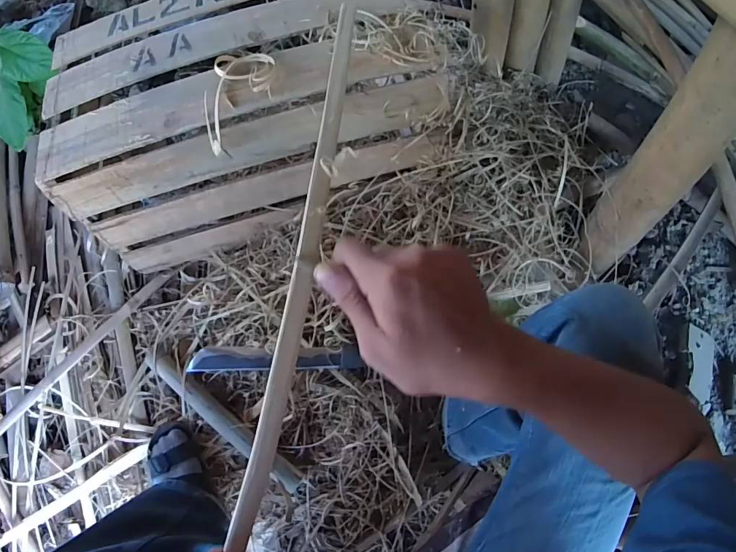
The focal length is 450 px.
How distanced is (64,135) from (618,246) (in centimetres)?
87.5

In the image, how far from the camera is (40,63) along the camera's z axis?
0.73m

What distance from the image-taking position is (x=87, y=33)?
0.57 m

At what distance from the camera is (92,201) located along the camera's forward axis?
550 millimetres

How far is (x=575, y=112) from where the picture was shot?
0.96 meters

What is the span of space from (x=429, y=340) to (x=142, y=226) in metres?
0.58

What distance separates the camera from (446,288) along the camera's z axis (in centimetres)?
27.2

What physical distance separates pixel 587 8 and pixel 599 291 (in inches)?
49.58

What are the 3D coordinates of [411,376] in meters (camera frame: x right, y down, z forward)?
(0.027, 0.059, 0.264)

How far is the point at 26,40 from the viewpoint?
67.0 cm

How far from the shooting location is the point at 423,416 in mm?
740

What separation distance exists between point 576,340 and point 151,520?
0.52 m

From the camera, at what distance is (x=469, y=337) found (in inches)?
10.39

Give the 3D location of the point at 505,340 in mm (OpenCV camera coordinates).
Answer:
(87, 39, 268)

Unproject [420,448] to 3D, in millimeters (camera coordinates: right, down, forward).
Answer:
(102, 298, 744)

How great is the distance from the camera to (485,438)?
57.7 cm
